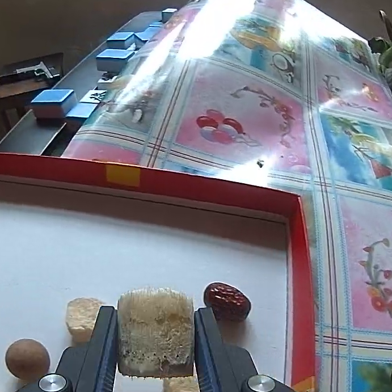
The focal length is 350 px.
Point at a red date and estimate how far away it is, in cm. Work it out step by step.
Location: (228, 301)
Opposite edges: (208, 284), (244, 320)
Span in pixels = √((244 - 208)² + (320 - 284)²) = 51 px
Actual span ≈ 2.9 cm
Distance = focal length · actual span / span in pixels = 350 · 2.9 / 51 = 19.9 cm
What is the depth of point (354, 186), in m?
0.276
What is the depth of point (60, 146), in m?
0.313
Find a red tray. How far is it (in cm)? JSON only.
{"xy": [301, 263], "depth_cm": 19.9}
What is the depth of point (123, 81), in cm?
33.9
